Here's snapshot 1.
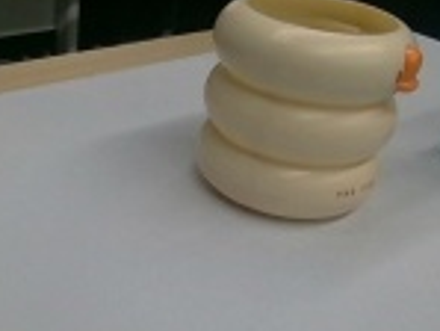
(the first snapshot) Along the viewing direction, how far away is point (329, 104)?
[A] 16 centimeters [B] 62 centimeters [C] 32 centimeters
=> C
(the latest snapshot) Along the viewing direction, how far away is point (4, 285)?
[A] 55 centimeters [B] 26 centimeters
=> B
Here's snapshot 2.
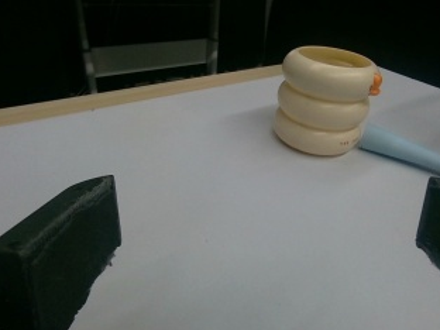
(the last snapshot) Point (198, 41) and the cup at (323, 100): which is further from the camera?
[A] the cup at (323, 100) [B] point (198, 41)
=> B
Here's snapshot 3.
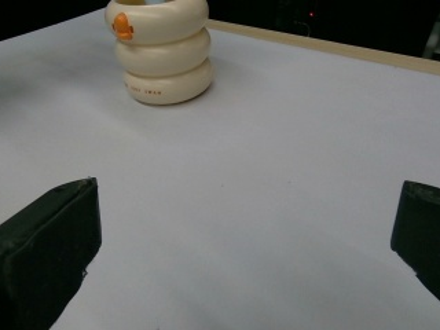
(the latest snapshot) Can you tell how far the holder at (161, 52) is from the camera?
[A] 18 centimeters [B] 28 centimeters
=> B
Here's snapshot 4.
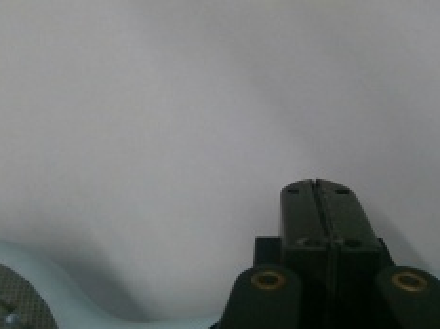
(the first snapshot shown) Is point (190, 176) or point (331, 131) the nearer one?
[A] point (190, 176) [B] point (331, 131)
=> B
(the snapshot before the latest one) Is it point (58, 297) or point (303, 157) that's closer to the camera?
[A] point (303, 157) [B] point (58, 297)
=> B
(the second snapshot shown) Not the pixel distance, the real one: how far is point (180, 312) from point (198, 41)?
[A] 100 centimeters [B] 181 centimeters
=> B
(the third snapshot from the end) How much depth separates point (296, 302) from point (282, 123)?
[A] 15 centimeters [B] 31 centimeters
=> A
